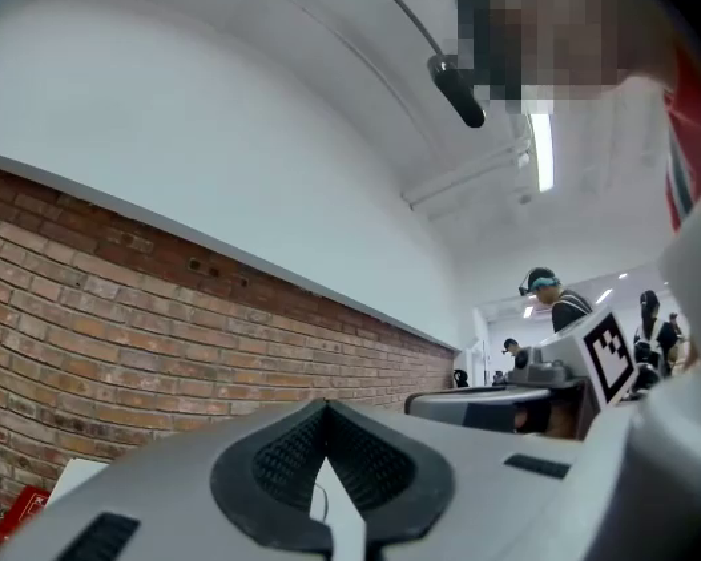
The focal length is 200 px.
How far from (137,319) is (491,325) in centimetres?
541.2

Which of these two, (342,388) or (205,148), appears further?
(342,388)

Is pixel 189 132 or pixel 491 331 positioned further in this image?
pixel 491 331

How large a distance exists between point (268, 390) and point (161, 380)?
1.270 feet

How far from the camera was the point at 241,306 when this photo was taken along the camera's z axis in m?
0.687

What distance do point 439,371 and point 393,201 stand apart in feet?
6.506

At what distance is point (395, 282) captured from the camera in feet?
4.698

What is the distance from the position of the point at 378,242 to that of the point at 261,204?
85.4 centimetres

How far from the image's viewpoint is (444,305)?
7.861 feet

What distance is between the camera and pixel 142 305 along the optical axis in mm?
423

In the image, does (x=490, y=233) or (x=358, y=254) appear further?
(x=490, y=233)

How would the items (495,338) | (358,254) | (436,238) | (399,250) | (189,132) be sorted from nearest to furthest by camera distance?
(189,132)
(358,254)
(399,250)
(436,238)
(495,338)

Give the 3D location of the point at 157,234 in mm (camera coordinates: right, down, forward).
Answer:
(-646, -177, 503)

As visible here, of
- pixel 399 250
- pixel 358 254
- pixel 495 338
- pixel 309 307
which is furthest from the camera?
pixel 495 338

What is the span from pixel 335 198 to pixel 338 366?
3.044 feet

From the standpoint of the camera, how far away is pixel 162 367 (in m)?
0.418

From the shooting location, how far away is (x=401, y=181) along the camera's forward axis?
2.293 m

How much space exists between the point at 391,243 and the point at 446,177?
1155mm

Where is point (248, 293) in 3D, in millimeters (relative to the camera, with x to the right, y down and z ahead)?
(-399, 45, 722)

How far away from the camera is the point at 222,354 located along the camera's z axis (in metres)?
0.581

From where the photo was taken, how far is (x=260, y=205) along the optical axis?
0.706 meters

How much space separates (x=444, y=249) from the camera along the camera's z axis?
3222 mm

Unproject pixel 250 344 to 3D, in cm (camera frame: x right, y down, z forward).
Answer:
(-37.3, 24.1, 67.2)
